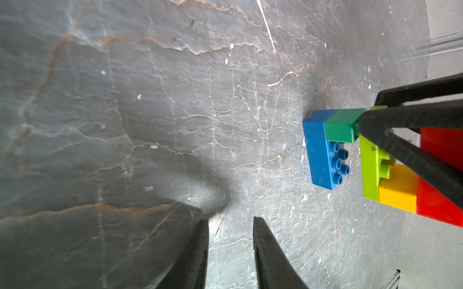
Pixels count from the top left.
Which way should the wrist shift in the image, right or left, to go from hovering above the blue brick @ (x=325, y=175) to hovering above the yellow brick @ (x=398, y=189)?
Right.
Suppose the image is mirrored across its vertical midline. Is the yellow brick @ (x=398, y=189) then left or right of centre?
Left.
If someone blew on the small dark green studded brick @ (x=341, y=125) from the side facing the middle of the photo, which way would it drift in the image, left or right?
Right.
